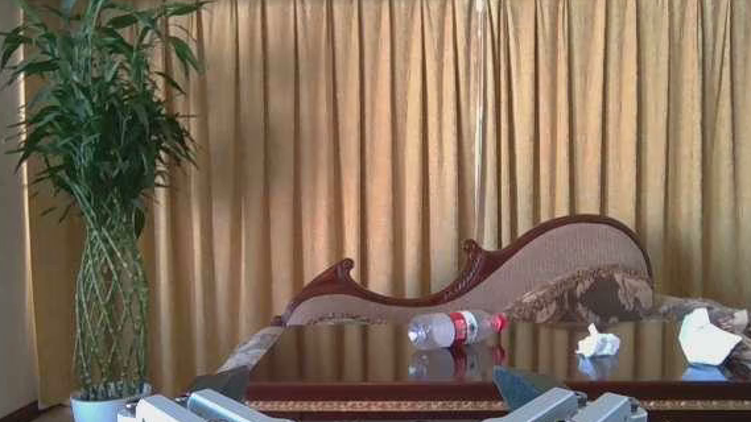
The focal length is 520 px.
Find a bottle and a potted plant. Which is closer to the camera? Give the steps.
Bottle: pixel (430, 331), depth ~ 91.5 cm
Potted plant: pixel (99, 129), depth ~ 205.7 cm
Compare the depths: 91.5 < 205.7
Answer: bottle
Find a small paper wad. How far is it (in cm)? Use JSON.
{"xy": [706, 344], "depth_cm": 79.3}
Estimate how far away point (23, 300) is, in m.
2.83
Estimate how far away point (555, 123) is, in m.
2.84
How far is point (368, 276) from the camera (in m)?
2.87
